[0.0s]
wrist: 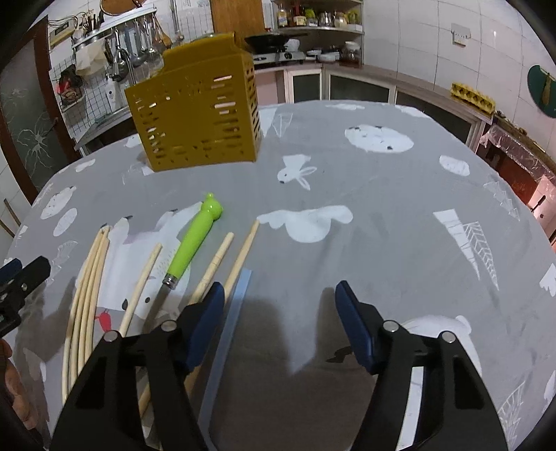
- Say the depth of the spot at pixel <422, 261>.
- ~5.4 inches
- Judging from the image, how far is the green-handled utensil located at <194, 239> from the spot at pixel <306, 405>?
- ~5.4 inches
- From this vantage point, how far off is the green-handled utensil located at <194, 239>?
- ~6.2 inches
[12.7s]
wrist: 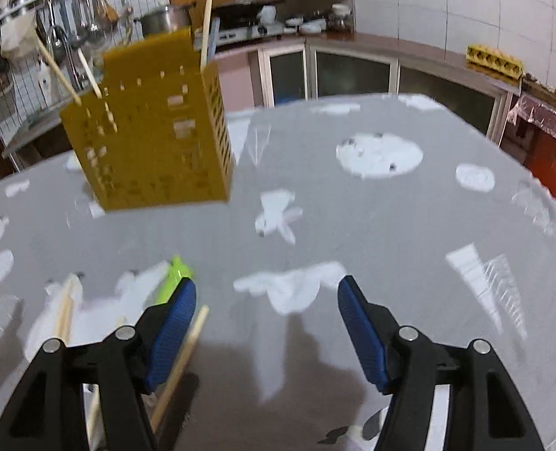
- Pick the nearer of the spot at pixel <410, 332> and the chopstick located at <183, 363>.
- The spot at pixel <410, 332>
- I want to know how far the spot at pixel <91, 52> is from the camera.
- ~36.8 inches
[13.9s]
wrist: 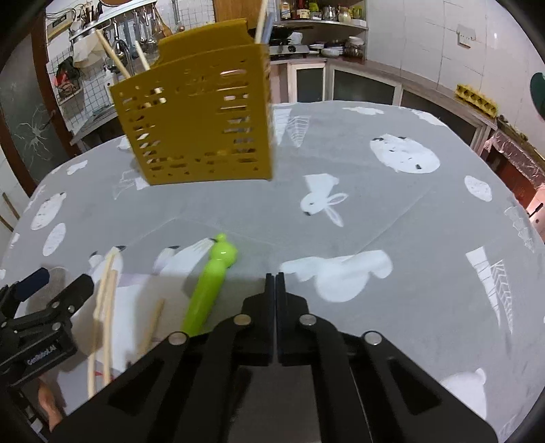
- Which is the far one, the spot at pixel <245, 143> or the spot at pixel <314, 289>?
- The spot at pixel <245, 143>
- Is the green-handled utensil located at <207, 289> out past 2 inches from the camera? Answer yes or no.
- Yes
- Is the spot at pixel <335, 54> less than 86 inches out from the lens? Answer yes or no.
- Yes
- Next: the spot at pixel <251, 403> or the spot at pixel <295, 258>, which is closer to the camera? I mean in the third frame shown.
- The spot at pixel <251, 403>
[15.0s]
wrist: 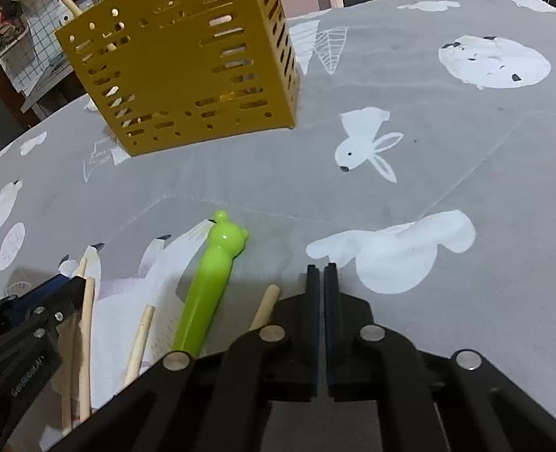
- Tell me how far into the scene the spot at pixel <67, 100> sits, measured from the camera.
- ~33.5 inches
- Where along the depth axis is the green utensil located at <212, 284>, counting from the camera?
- ~5.6 inches
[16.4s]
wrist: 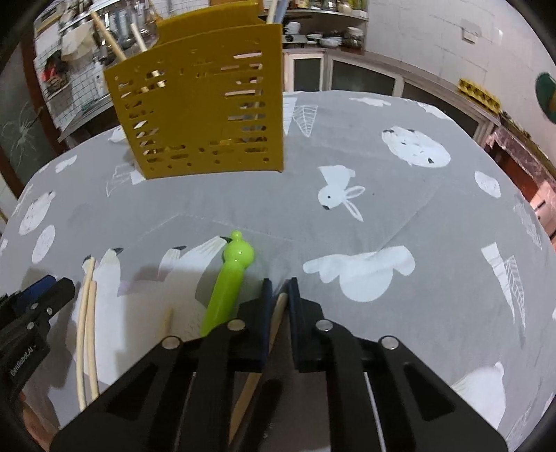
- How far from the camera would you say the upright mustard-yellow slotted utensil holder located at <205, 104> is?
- ~5.5 inches
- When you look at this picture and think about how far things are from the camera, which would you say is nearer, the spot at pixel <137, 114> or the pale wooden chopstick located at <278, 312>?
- The pale wooden chopstick located at <278, 312>
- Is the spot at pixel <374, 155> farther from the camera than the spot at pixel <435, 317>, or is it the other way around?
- The spot at pixel <374, 155>
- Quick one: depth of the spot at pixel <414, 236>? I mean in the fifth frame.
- ~5.6 inches
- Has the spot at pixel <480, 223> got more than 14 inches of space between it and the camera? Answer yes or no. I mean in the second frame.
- No
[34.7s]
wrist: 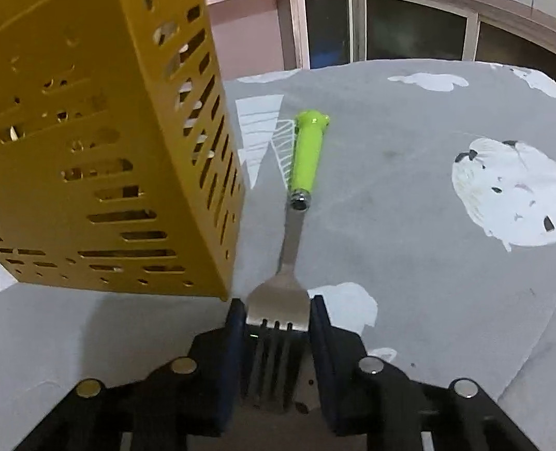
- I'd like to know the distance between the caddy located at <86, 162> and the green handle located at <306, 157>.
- ~4.8 inches
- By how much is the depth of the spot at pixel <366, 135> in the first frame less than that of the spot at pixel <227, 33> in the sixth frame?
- 25.9 inches
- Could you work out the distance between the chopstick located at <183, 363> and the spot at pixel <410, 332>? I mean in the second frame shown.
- ~5.3 inches
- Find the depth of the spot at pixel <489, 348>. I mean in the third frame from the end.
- ~3.8 inches
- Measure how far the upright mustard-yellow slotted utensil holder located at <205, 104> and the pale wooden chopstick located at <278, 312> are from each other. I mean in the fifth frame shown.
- ~6.2 inches
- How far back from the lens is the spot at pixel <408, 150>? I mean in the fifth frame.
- ~8.4 inches
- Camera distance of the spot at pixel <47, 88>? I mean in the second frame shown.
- ~33.5 inches
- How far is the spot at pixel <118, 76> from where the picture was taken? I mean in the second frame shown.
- ~8.8 inches
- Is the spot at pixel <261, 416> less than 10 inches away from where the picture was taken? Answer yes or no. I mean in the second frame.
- Yes
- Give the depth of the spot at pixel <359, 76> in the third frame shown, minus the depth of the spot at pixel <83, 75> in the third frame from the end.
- 30.5 inches
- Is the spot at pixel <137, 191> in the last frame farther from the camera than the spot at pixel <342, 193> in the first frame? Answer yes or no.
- No
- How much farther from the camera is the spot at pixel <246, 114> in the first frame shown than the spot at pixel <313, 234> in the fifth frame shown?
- 2.3 inches
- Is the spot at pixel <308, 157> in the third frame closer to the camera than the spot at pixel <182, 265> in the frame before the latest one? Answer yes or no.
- No
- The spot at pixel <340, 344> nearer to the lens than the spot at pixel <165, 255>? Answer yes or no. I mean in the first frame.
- Yes
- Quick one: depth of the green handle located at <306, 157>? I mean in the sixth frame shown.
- ~7.0 inches
